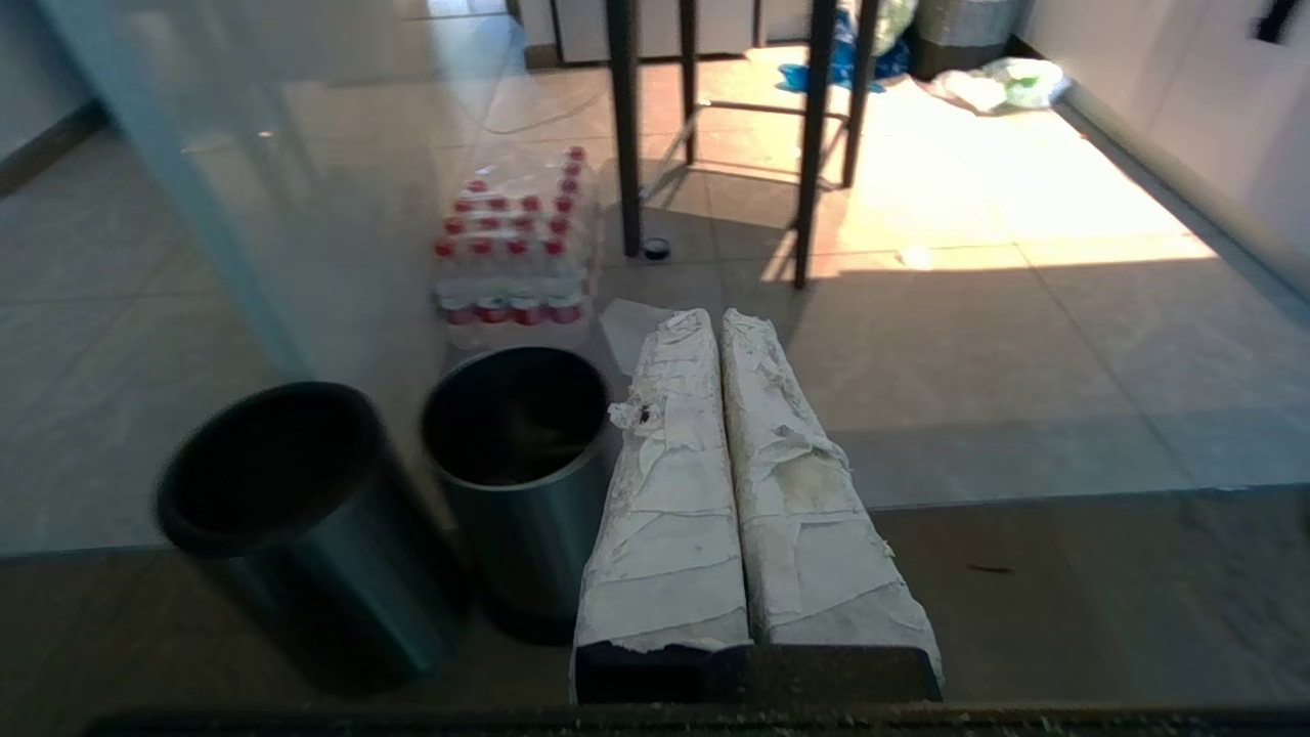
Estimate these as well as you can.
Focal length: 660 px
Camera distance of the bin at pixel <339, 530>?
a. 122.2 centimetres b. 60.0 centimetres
b
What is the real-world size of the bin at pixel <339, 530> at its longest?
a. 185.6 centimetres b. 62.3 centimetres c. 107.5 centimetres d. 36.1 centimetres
d
